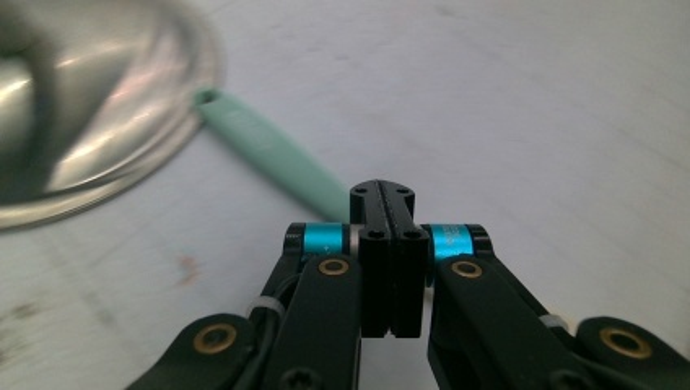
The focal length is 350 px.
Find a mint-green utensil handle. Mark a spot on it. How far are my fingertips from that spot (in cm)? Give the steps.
Where the fingertips would meet: at (375, 218), depth ≈ 11.4 cm
Mint-green utensil handle: at (264, 145), depth ≈ 14.6 cm
Forward = object depth - fingertip depth = 14.6 - 11.4 = 3.2 cm
Right of the fingertips ≈ -4.3 cm
Down from the fingertips ≈ -2.8 cm
Straight-line distance = √(forward² + right² + down²) = √(3.2² + (-4.3)² + (-2.8)²) = 6.0 cm
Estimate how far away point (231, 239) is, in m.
0.13
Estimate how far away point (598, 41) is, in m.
0.20
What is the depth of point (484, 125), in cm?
16.2
